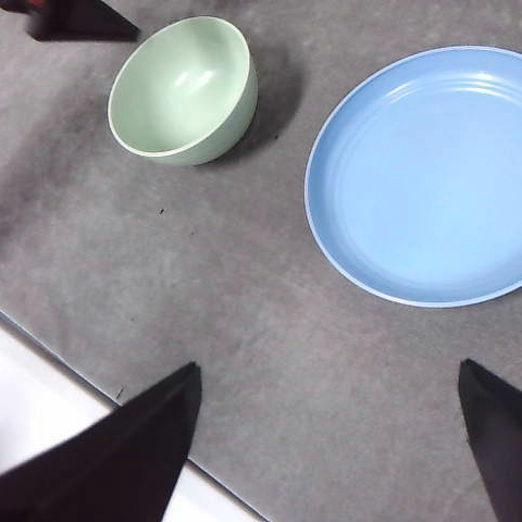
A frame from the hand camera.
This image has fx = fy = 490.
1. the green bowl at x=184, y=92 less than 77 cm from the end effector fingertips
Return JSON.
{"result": true}
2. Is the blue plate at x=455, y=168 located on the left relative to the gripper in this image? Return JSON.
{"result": false}
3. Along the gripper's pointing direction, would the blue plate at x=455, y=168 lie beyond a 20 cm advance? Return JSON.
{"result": true}
